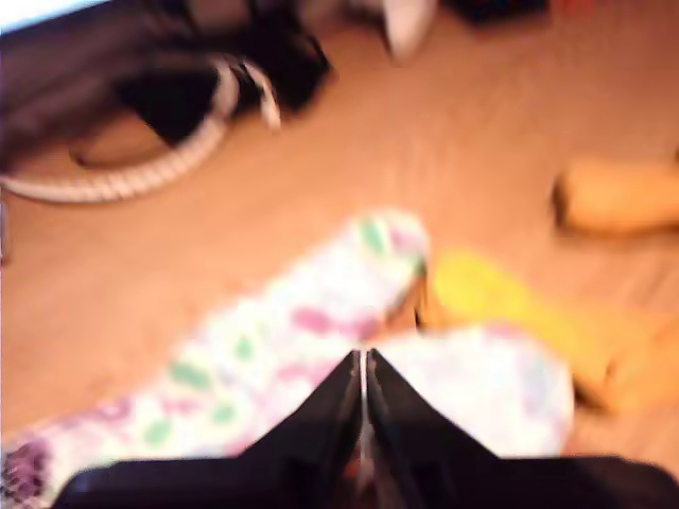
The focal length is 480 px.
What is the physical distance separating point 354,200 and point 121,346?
0.184 meters

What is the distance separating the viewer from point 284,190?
1.220 feet

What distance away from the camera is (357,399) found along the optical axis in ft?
0.360

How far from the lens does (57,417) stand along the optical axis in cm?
25.9

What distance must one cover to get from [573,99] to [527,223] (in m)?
0.168

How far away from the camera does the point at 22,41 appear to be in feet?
1.101

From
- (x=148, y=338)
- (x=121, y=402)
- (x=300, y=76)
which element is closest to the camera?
(x=121, y=402)

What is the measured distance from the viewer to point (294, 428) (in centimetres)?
8.9

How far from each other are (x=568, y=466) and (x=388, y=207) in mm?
301

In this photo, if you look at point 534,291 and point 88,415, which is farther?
point 534,291

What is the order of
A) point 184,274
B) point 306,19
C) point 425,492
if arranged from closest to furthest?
point 425,492, point 184,274, point 306,19

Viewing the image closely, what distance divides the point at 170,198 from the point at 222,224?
5.6cm

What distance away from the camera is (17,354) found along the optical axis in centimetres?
28.8

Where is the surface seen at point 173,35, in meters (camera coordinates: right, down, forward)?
(-0.174, -0.226, 0.485)

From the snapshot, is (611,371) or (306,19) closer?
(611,371)

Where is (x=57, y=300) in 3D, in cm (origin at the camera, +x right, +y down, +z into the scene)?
(-18.8, 2.6, 31.4)

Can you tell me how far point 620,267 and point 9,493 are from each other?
349 mm

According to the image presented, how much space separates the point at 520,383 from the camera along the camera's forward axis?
0.667 feet

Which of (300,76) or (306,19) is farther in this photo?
(306,19)

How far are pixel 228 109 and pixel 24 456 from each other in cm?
30.2

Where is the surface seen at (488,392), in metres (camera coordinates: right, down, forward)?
(0.059, 0.055, 0.201)

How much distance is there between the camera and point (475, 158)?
37.9cm

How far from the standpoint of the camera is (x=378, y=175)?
0.376 metres
